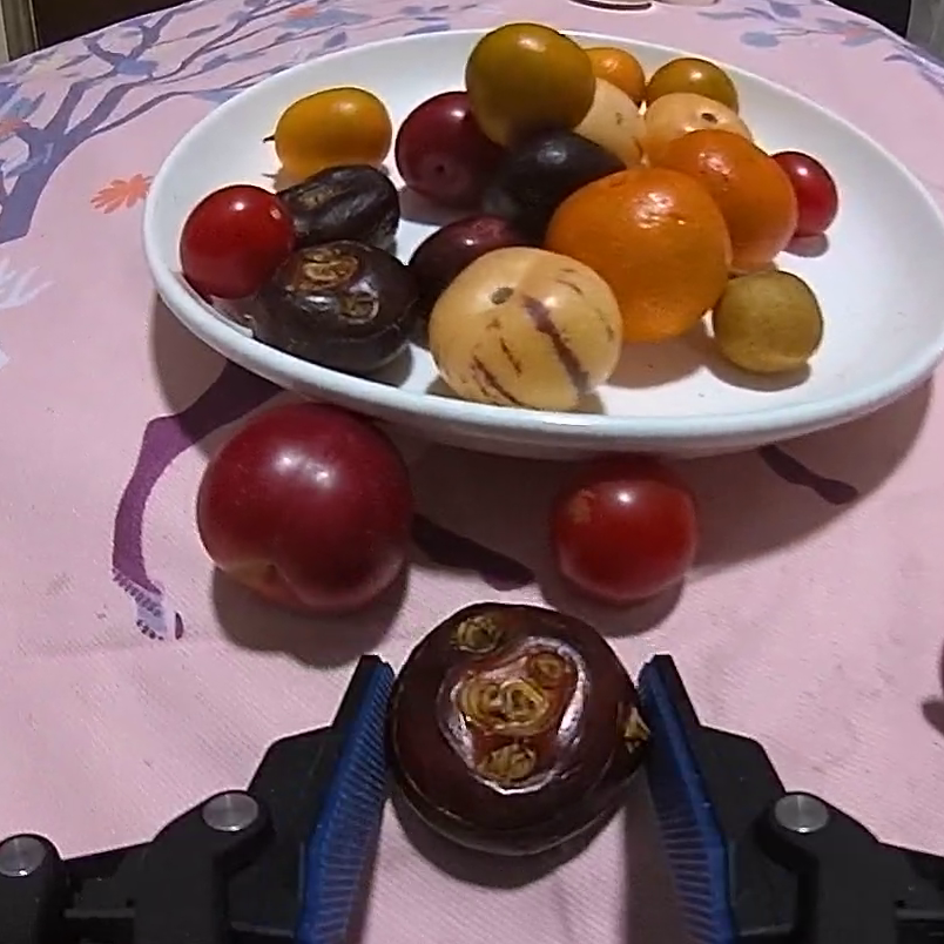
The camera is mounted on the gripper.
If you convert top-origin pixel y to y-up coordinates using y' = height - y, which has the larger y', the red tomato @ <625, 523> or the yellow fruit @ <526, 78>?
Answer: the yellow fruit
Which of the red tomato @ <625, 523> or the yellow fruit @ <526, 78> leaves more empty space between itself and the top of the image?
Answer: the red tomato
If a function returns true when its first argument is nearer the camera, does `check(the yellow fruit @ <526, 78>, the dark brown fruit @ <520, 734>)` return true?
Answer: no
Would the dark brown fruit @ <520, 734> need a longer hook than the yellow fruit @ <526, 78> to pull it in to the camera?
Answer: no
